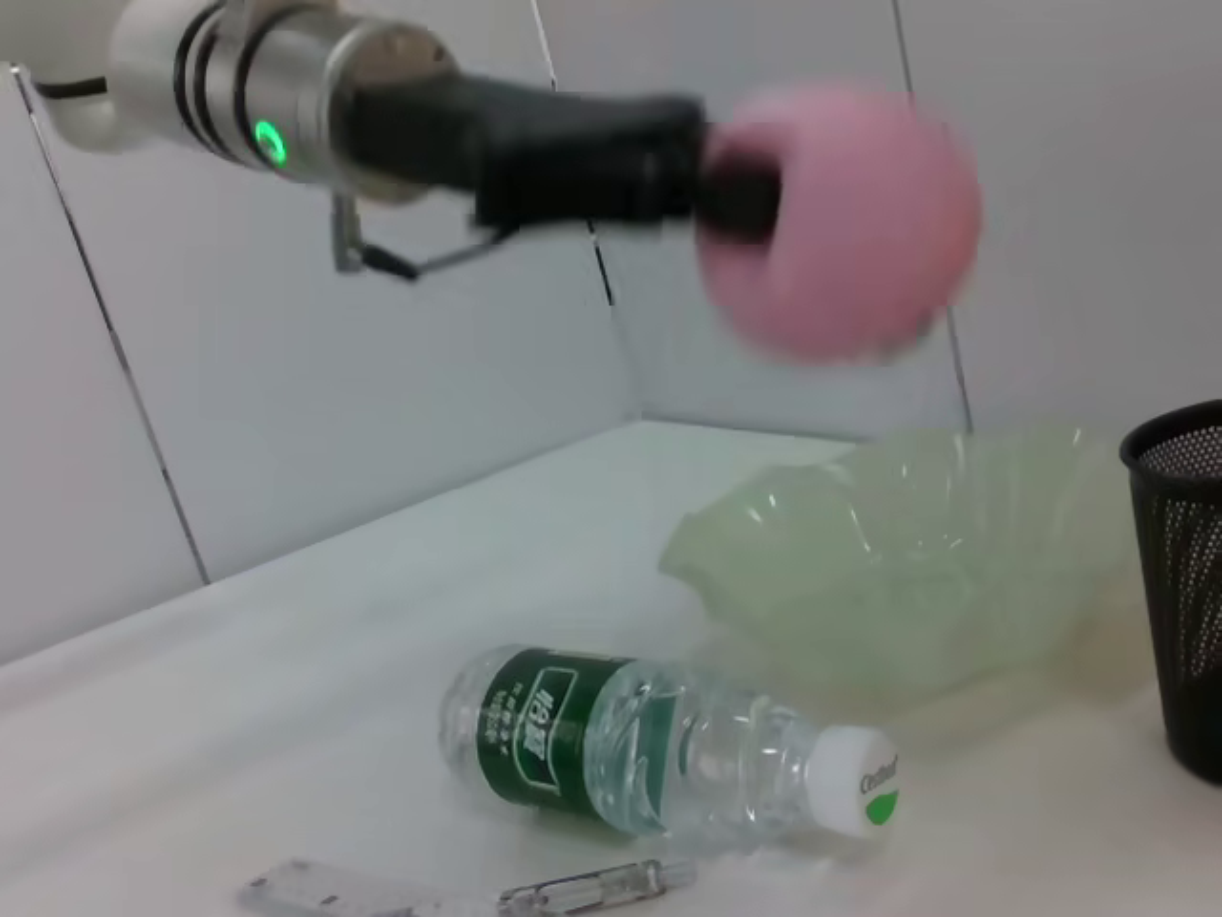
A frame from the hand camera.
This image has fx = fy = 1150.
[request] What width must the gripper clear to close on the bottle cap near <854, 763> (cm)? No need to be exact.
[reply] roughly 3 centimetres
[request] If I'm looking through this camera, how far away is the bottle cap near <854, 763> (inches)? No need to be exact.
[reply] roughly 14 inches
